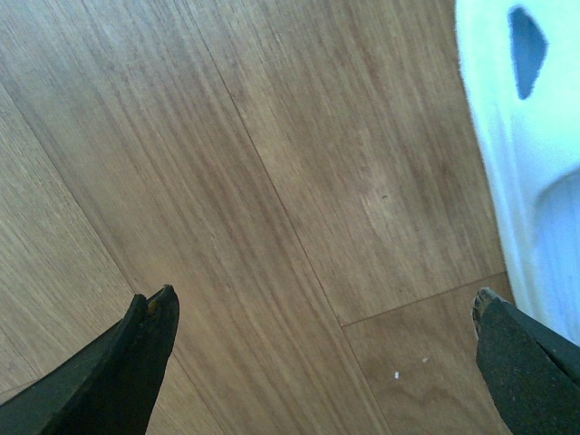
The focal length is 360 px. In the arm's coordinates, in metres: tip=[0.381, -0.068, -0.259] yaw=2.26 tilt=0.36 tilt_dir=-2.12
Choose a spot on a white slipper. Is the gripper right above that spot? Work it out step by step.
White slipper: at (518, 45)
Where the gripper would land: (325, 234)
Error right in the image ≈ 0.061 m
Error up in the image ≈ 0.077 m
Image right, in the arm's axes = (cos(yaw), sin(yaw)) = (cos(2.26), sin(2.26)) = (-0.636, 0.772)
Image up, in the arm's axes = (-sin(yaw), cos(yaw)) = (-0.772, -0.636)
Move = error right × image right + error up × image up = 0.061 × (-0.636, 0.772) + 0.077 × (-0.772, -0.636) = (-0.098, -0.002) m
Goal = tip + move = (0.381, -0.068) + (-0.098, -0.002) = (0.283, -0.070) m
Length of the move = √((-0.098)² + (-0.002)²) = 0.098 m
Lined up (within 0.02 m)? 0.098 ≥ 0.02, so no
